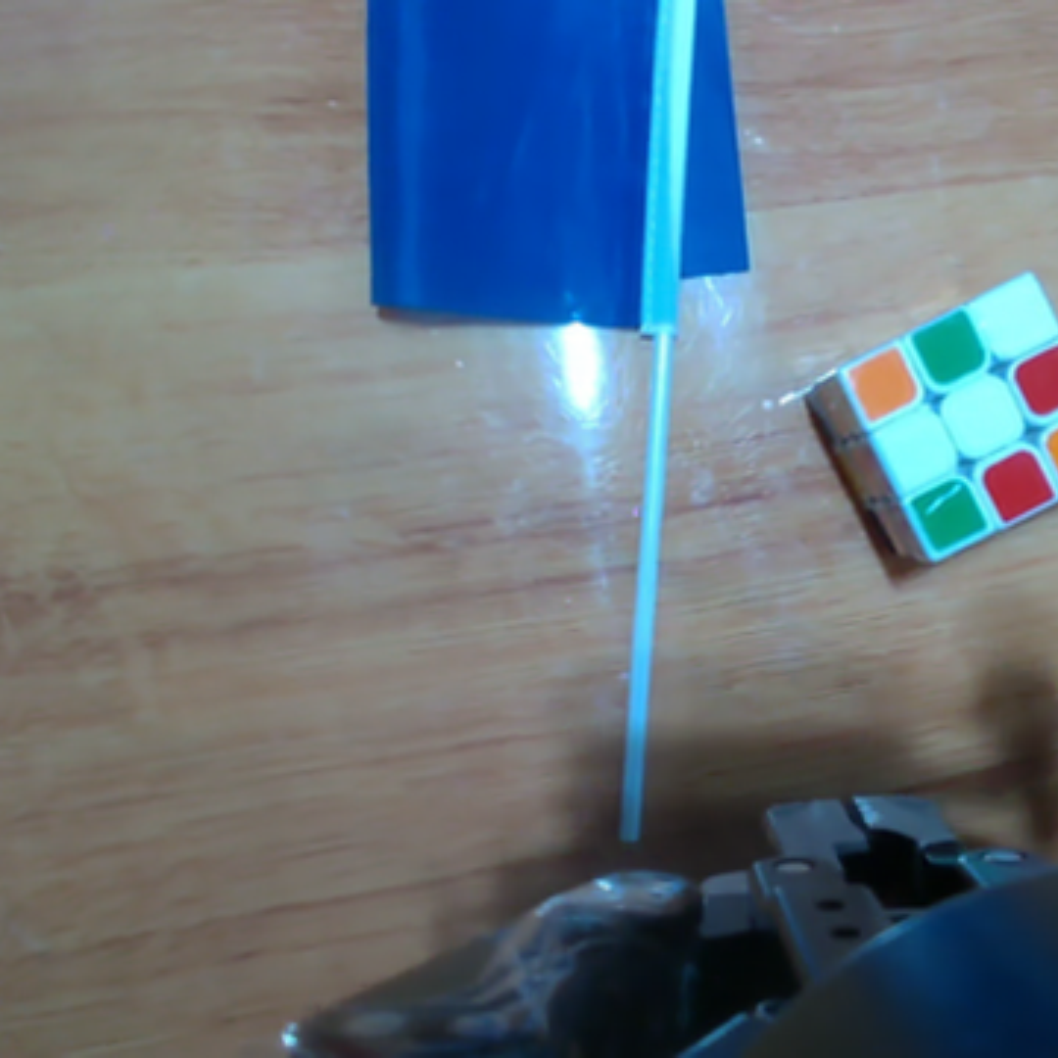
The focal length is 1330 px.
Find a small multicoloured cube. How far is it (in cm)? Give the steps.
Position in the image: (965, 421)
Endpoints: (917, 328), (1014, 522)
Span in pixels = √((1014 − 917)² + (522 − 328)²) = 217 px
Physical span ≈ 5.4 cm
Distance = focal length × physical span / span in pixels = 1330 × 5.4 / 217 = 33.1 cm
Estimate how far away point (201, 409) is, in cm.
38.7
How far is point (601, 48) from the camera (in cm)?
38.2
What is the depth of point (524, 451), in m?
0.388
